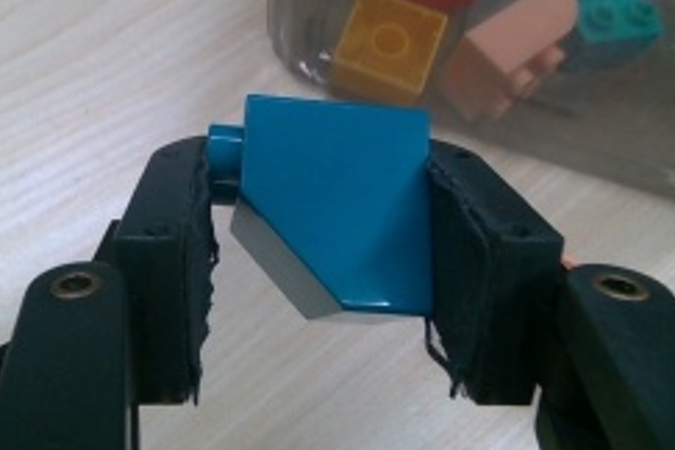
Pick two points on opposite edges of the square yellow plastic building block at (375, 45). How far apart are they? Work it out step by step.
Physical size ≈ 3.0 cm
Edges: (342, 33), (430, 66)
Size in pixels = √((430 − 342)² + (66 − 33)²) = 94 px
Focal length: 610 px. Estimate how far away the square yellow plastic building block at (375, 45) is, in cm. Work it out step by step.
Depth = focal length × physical size / size in pixels = 610 × 3.0 / 94 = 19.5 cm
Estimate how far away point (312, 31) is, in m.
0.20
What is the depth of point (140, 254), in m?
0.07
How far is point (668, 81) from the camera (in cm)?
16.2
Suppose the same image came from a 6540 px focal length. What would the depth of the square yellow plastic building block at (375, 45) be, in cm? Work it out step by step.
Depth = focal length × physical size / size in pixels = 6540 × 3.0 / 94 = 208.7 cm
